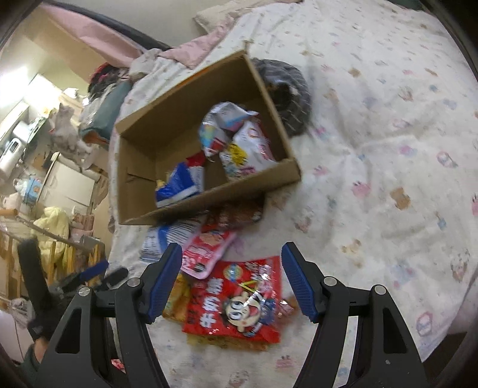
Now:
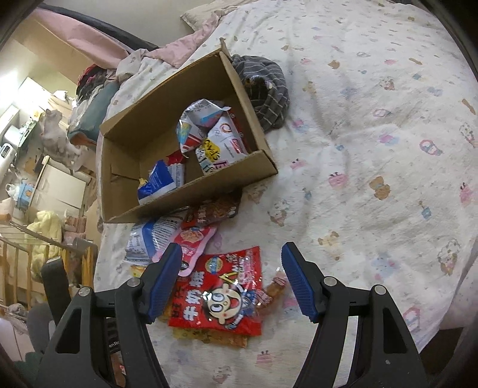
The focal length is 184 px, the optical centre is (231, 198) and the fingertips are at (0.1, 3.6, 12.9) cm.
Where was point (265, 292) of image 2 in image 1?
[287, 302]
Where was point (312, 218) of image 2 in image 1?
[336, 226]
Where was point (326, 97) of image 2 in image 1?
[348, 106]
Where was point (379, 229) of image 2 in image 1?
[398, 237]
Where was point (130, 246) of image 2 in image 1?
[145, 247]
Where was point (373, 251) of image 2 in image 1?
[392, 259]
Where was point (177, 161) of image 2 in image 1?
[197, 163]
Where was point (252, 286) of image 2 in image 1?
[272, 295]
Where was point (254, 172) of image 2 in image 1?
[279, 179]
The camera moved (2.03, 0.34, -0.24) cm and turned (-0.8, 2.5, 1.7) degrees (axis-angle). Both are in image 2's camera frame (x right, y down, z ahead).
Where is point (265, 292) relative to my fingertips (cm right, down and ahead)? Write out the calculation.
Match in image 1: (287, 302)
Lens distortion: too large to triangulate
Depth by eye ≈ 17.9 cm
Right of the camera ≈ 3.7 cm
Down from the camera ≈ 10.2 cm
From the fingertips = (right, down, depth) - fingertips = (3.7, 10.2, 17.9) - (0.1, 3.6, 12.9) = (3.6, 6.6, 5.0) cm
Is that point where the fingertips would close? no
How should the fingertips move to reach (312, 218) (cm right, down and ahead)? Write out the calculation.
Match in image 1: (336, 226)
Lens distortion: too large to triangulate
Depth by eye ≈ 18.6 cm
Right of the camera ≈ 8.8 cm
Down from the camera ≈ 2.1 cm
From the fingertips = (right, down, depth) - fingertips = (8.8, 2.1, 18.6) - (0.1, 3.6, 12.9) = (8.7, -1.5, 5.7) cm
Is that point where the fingertips would close? no
